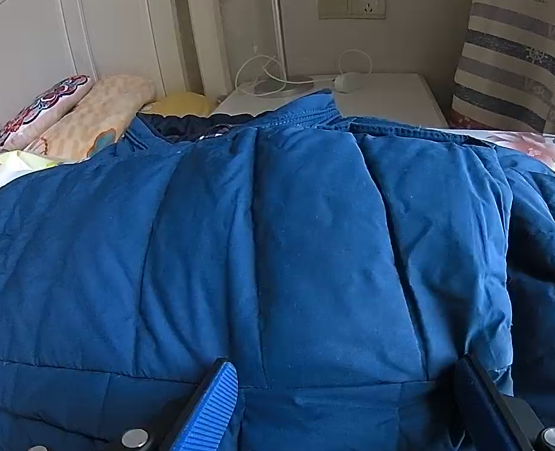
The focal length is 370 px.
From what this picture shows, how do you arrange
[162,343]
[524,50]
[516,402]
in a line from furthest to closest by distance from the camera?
[524,50], [162,343], [516,402]

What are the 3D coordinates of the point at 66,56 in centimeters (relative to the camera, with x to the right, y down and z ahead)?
(-71.0, -56.4, 98.1)

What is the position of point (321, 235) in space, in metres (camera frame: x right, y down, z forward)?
(0.015, 0.004, 0.127)

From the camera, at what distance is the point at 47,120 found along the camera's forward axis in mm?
788

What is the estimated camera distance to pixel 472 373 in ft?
0.28

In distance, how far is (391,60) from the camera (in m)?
0.89

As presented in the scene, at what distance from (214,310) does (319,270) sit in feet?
0.12

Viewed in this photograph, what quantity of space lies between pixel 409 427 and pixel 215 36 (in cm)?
101.6

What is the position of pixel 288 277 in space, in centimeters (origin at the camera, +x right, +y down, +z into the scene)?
(0.4, 1.7, 12.0)

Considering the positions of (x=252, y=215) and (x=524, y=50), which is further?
(x=524, y=50)

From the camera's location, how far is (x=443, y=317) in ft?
0.33

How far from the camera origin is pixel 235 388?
103 mm

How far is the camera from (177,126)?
33.4cm

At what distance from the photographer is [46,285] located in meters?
0.15

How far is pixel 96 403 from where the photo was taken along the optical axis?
4.31 inches

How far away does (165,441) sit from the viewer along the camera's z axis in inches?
2.78

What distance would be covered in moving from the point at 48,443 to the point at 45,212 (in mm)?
134

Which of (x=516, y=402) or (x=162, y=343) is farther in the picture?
(x=162, y=343)

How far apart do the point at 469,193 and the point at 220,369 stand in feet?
0.35

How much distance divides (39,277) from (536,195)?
23.9 cm

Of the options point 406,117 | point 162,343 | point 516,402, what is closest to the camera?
point 516,402

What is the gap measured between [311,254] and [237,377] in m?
0.05

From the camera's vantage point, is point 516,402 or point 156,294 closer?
point 516,402
